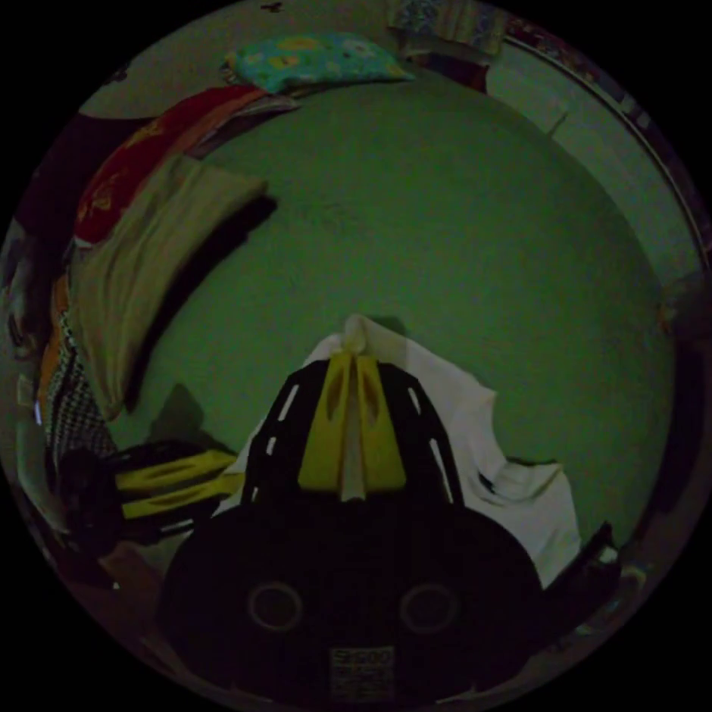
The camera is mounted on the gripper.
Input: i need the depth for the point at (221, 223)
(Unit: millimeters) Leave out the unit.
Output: 176
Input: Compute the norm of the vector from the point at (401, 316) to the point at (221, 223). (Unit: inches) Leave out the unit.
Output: 8.4
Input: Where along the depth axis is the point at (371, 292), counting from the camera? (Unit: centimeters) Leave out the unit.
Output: 19.5
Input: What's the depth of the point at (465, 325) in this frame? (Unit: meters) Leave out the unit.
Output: 0.190
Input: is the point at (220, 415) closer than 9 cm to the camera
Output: No
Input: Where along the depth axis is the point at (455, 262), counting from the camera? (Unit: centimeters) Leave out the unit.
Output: 20.1
